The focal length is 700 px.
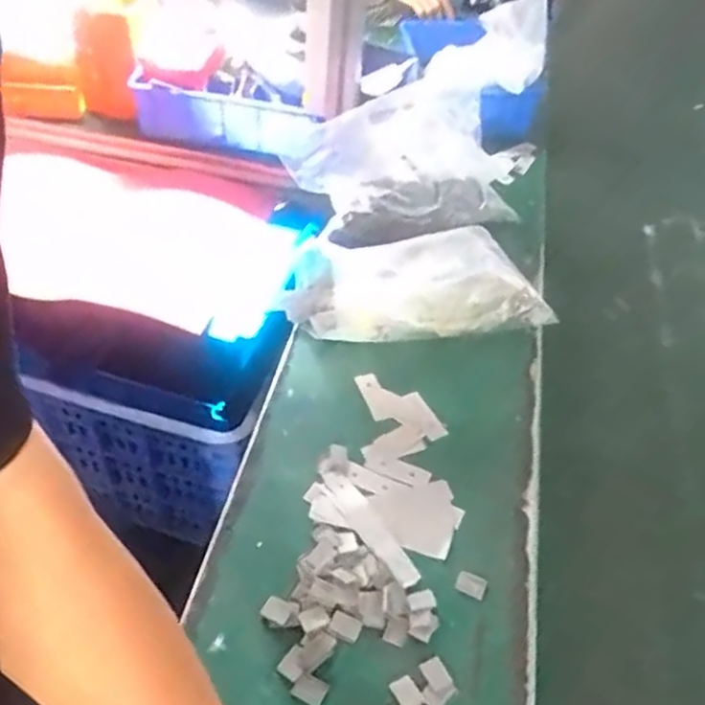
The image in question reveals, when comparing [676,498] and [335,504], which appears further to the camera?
[676,498]

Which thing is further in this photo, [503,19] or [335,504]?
[503,19]

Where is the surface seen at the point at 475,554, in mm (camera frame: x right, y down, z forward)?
(110, 180, 627)

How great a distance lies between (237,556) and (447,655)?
0.20 metres

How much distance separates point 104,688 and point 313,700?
0.26 metres

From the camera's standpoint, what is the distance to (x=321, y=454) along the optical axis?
2.284 feet

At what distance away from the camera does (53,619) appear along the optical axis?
311mm

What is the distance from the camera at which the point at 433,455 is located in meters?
0.71

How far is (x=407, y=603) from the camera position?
587 mm

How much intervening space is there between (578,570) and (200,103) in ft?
2.71

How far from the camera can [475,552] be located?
24.73 inches

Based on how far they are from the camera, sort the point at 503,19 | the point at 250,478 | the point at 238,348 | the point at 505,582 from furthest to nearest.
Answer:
the point at 503,19, the point at 238,348, the point at 250,478, the point at 505,582

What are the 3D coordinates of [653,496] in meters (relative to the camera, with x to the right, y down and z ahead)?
(0.352, 0.168, 0.821)

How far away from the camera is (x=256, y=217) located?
41.50 inches

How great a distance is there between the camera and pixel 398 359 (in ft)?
2.55

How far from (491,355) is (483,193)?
29.5cm

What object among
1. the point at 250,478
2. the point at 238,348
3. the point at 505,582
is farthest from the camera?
the point at 238,348

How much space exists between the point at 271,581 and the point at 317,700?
0.10 meters

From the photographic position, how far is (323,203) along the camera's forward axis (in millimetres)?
1007

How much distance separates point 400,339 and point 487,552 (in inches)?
10.25

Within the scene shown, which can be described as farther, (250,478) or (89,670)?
(250,478)

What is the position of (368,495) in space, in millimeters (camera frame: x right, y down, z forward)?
(15, 137, 670)

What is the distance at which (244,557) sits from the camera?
61.6cm
